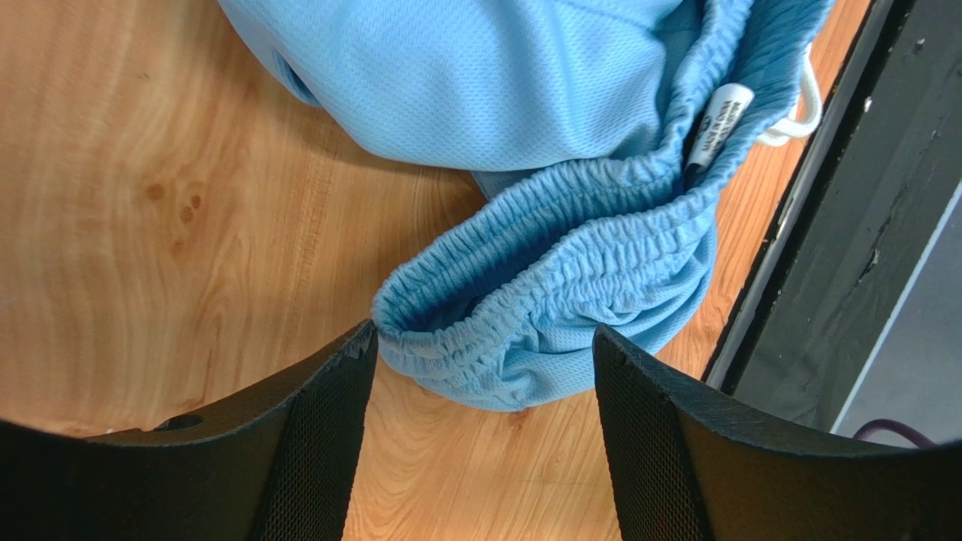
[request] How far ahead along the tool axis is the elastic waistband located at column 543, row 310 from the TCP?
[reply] 1.7 centimeters.
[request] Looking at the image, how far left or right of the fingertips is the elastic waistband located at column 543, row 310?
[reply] Right by 1.9 centimeters.
